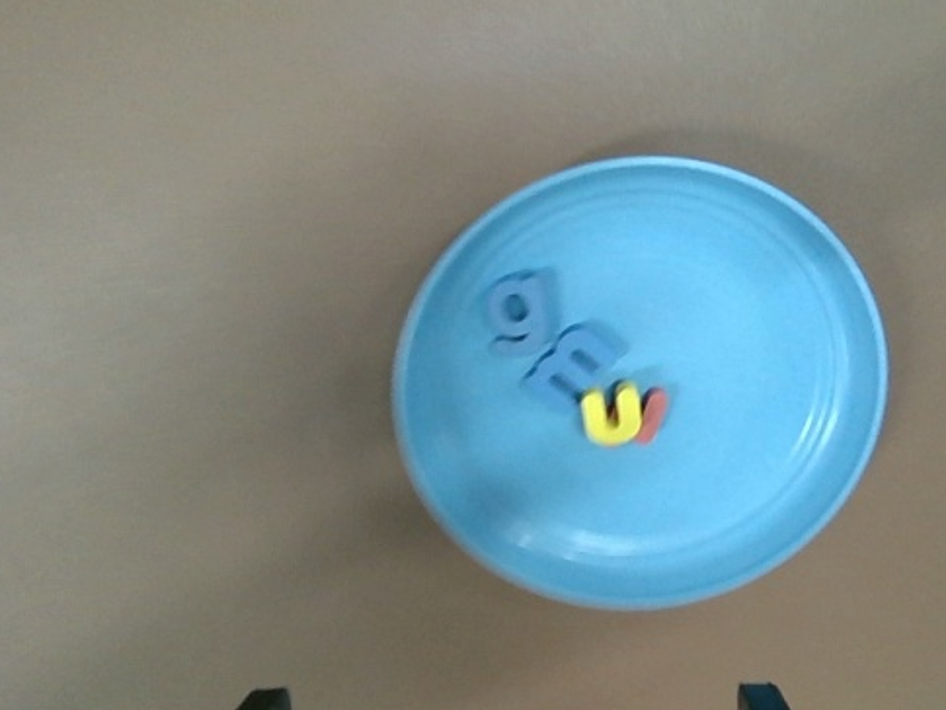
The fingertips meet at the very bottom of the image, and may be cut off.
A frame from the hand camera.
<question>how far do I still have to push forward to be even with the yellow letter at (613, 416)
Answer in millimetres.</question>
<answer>about 170 millimetres</answer>
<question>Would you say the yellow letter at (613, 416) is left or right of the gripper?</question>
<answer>right</answer>
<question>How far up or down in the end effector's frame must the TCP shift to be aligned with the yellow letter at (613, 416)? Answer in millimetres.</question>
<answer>up 43 millimetres</answer>
